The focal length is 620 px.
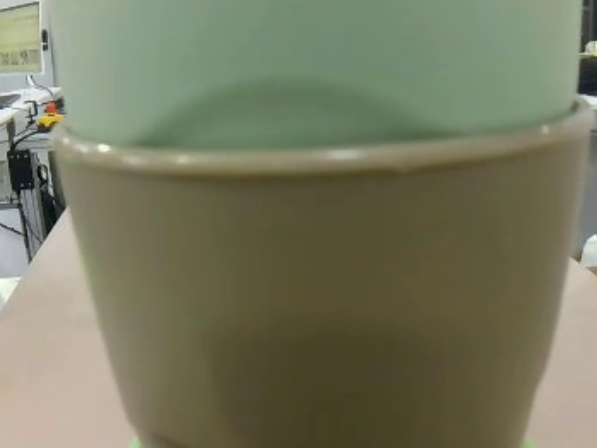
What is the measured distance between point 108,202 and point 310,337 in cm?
2.6

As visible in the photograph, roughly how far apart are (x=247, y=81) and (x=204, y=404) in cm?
3.9

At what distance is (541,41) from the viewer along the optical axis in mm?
60

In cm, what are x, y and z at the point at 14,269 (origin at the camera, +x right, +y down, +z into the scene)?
(-120.0, 19.6, 240.5)

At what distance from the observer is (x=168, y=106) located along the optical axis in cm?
6.0

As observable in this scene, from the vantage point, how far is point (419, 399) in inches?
2.74

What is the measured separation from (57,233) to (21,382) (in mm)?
355

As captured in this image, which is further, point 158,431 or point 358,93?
point 158,431

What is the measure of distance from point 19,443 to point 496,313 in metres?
0.396

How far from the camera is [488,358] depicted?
0.071m

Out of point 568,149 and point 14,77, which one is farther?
point 14,77

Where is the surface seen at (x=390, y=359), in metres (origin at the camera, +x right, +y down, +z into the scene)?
(0.010, 0.015, 0.066)

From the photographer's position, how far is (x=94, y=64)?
6.2cm

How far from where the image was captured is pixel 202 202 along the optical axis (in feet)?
0.196

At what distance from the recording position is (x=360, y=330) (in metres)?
0.064

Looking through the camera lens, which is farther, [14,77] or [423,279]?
[14,77]

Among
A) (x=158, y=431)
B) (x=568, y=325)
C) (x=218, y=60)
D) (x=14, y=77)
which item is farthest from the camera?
(x=14, y=77)

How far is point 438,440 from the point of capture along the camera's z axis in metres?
0.074

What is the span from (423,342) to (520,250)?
0.59 inches

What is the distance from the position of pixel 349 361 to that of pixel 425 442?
1.8cm

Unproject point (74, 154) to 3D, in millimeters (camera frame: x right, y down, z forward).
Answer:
(-26, -8, 67)

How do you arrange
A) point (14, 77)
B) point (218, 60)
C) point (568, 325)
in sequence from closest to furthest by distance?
point (218, 60) < point (568, 325) < point (14, 77)

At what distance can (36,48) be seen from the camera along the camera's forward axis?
2.818 metres
